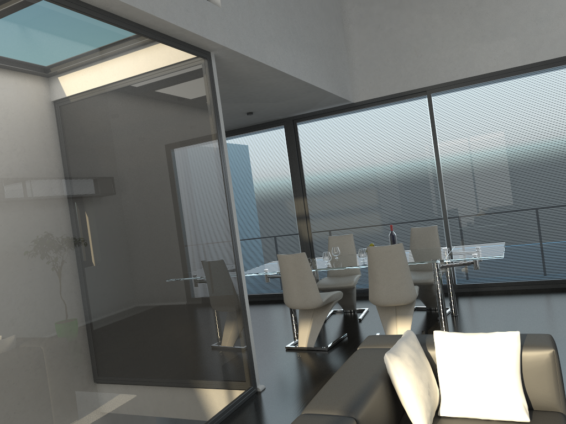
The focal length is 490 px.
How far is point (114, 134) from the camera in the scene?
2804 millimetres

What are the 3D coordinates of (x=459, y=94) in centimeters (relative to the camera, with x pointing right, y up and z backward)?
(223, 148, -618)

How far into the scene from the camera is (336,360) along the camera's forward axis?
14.3 feet

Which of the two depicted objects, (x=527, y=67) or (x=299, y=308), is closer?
(x=299, y=308)

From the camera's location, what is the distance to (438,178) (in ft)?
20.9

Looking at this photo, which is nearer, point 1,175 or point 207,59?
point 1,175

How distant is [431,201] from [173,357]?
444 cm

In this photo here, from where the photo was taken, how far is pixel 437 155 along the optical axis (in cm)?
636

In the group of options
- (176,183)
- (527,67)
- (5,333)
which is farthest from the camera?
(527,67)

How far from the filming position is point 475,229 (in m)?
6.22

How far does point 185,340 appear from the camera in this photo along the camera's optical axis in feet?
10.4

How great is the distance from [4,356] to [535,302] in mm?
5164

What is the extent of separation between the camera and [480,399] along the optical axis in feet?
7.03

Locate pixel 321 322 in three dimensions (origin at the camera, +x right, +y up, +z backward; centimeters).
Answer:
(38, -110, -486)

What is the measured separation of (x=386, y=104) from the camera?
21.7 feet

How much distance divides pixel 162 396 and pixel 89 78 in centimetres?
188

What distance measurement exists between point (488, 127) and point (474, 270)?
5.96 feet

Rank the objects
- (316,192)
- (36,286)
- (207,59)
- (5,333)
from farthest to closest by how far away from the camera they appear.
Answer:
(316,192) → (207,59) → (36,286) → (5,333)

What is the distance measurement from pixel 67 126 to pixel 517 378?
8.05 ft

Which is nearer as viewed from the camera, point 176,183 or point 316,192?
point 176,183

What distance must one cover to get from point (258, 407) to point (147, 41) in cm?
265

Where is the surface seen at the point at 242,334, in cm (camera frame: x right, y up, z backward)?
(-31, -95, -379)

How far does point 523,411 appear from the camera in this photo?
6.77ft
